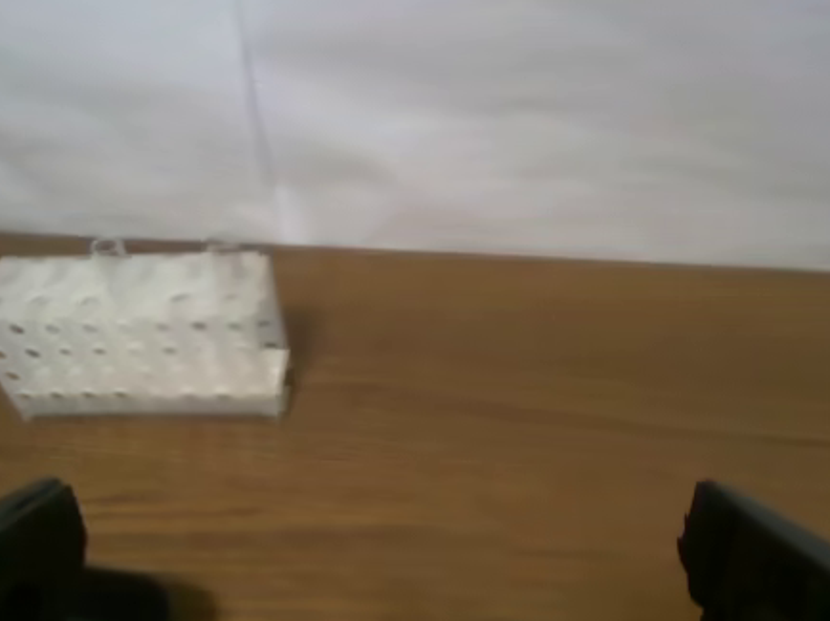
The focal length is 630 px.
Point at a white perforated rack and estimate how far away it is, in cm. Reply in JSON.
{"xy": [136, 333], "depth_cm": 37.7}
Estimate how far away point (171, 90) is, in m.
0.486
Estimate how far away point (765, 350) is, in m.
0.442
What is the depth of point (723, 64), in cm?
41.0
